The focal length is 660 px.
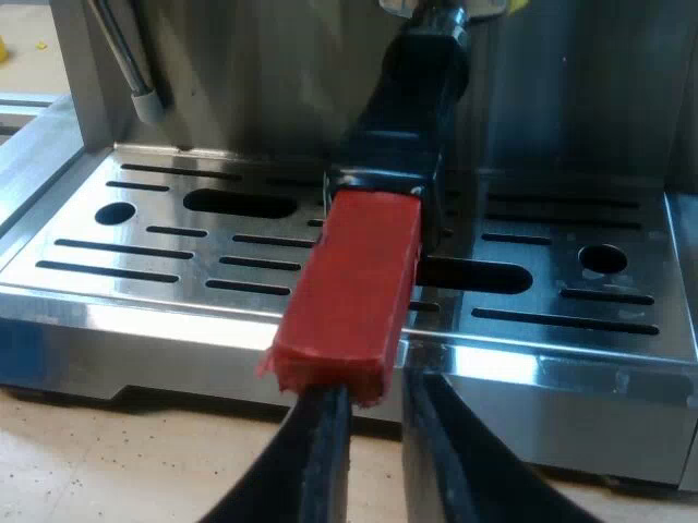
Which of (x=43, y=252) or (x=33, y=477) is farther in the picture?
(x=43, y=252)

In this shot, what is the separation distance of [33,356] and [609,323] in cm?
22.9

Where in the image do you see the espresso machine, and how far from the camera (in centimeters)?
(272, 76), 32.3 centimeters

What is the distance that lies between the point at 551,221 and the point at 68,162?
26.2 centimetres

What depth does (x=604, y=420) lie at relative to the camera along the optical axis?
23.5 cm

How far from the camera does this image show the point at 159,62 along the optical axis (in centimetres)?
33.0

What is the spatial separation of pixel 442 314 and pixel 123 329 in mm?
125

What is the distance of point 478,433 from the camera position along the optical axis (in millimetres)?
86

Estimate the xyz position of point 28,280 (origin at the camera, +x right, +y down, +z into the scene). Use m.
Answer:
(-0.141, 0.003, 0.287)

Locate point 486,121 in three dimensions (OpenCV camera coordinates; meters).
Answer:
(0.060, -0.072, 0.314)

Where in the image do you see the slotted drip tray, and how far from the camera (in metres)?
(165, 262), 0.292 metres

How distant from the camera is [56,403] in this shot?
1.011 feet

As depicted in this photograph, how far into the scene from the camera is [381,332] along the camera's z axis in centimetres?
11.1

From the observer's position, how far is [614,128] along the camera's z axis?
0.302 meters

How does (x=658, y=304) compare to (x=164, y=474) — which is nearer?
(x=658, y=304)

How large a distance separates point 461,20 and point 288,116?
0.135m

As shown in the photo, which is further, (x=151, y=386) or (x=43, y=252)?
(x=43, y=252)

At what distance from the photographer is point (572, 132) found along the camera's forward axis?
30.9cm

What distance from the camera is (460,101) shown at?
1.021 feet
